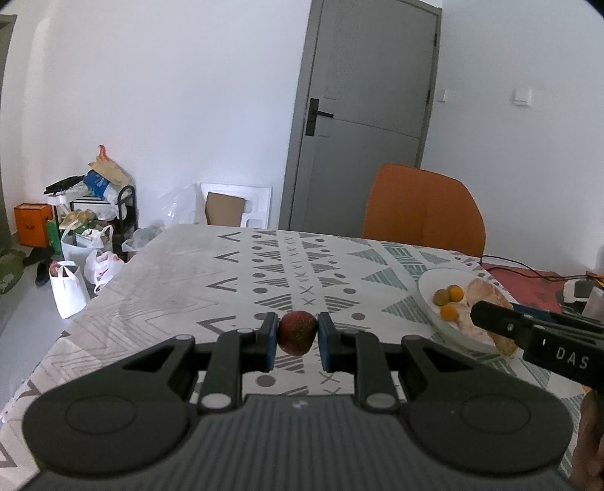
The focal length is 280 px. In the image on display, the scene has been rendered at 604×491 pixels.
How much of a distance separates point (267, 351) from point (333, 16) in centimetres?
192.7

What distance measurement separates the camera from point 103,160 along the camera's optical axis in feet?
4.774

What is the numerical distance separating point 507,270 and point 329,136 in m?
1.341

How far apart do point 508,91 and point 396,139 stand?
2.840ft

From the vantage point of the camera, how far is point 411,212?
33.96 inches

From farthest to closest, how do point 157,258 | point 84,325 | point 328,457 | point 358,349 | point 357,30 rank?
point 357,30 > point 157,258 > point 84,325 > point 358,349 > point 328,457

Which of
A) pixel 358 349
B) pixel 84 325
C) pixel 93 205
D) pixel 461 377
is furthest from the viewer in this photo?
pixel 93 205

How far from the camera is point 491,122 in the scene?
1038mm

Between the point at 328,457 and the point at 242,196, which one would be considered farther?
the point at 242,196

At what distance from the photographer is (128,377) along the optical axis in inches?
2.42

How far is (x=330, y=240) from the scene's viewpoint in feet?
1.907

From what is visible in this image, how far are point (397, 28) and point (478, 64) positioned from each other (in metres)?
0.625

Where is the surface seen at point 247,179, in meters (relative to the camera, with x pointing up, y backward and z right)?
(0.466, -1.720, -0.334)

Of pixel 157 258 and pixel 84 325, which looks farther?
pixel 157 258

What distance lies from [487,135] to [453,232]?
684 millimetres

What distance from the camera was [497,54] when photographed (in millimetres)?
877

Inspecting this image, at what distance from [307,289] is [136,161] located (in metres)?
1.750

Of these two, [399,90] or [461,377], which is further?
[399,90]

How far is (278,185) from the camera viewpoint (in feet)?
5.754

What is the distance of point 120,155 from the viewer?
5.057 ft

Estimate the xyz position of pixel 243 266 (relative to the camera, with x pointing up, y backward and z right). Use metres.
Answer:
(-0.021, -0.437, -0.089)

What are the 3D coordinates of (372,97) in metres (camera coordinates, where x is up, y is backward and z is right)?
(0.978, -1.540, 0.455)

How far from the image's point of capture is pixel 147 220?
5.748 ft
